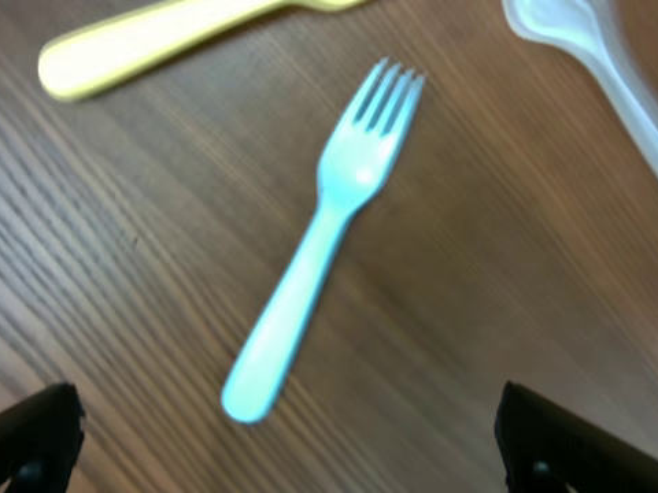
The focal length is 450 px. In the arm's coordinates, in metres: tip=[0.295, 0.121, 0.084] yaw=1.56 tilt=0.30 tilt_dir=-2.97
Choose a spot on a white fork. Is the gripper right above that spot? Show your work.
White fork: at (365, 143)
Where the gripper would land: (301, 292)
Error right in the image ≈ 0.024 m
Error up in the image ≈ 0.061 m
Image right, in the arm's axes = (cos(yaw), sin(yaw)) = (cos(1.56), sin(1.56)) = (0.011, 1.000)
Image up, in the arm's axes = (-sin(yaw), cos(yaw)) = (-1.000, 0.011)
Move = error right · image right + error up · image up = 0.024 · (0.011, 1.000) + 0.061 · (-1.000, 0.011) = (-0.061, 0.025) m
Target = tip + move = (0.295, 0.121) + (-0.061, 0.025) = (0.234, 0.146) m
Length of the move = √((-0.061)² + 0.025²) = 0.066 m
Lined up (within 0.02 m)? 0.066 ≥ 0.02, so no
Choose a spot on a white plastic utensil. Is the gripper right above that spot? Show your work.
White plastic utensil: at (572, 25)
Where the gripper would land: (301, 292)
Error right in the image ≈ 0.100 m
Error up in the image ≈ 0.105 m
Image right, in the arm's axes = (cos(yaw), sin(yaw)) = (cos(1.56), sin(1.56)) = (0.011, 1.000)
Image up, in the arm's axes = (-sin(yaw), cos(yaw)) = (-1.000, 0.011)
Move = error right · image right + error up · image up = 0.100 · (0.011, 1.000) + 0.105 · (-1.000, 0.011) = (-0.104, 0.101) m
Target = tip + move = (0.295, 0.121) + (-0.104, 0.101) = (0.191, 0.222) m
Length of the move = √((-0.104)² + 0.101²) = 0.145 m
Lined up (within 0.02 m)? 0.145 ≥ 0.02, so no
